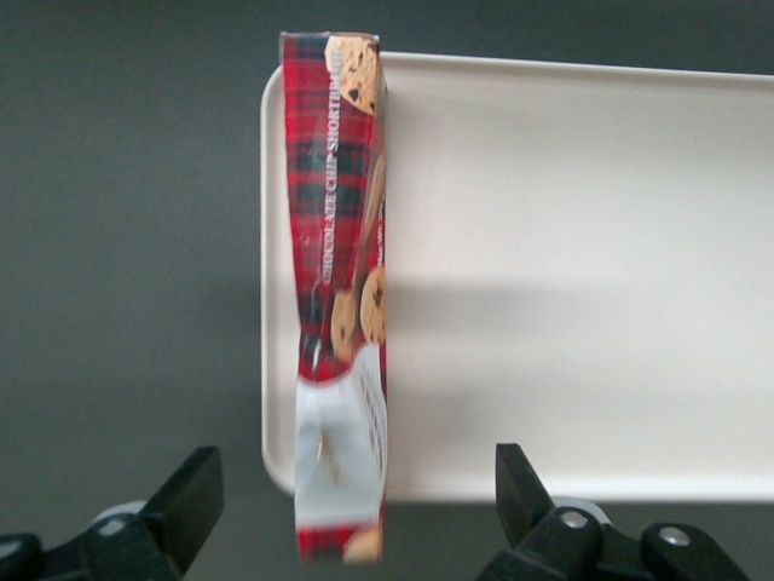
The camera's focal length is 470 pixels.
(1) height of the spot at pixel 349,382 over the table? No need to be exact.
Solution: 0.08 m
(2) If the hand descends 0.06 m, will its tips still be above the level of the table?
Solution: yes
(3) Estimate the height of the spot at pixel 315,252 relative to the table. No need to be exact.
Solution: 0.08 m
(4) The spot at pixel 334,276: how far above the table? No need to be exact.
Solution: 0.08 m
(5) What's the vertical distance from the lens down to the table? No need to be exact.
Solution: 0.28 m
